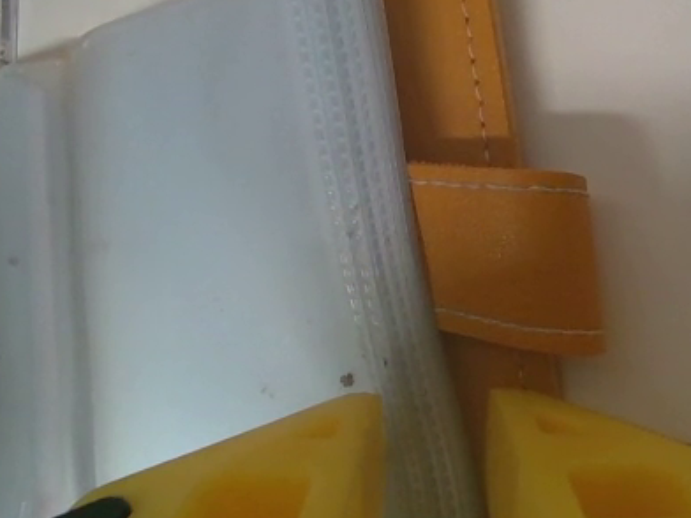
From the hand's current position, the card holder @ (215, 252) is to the left.
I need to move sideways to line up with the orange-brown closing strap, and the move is 8 millimeters right.
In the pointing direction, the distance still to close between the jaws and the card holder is 18 millimeters.
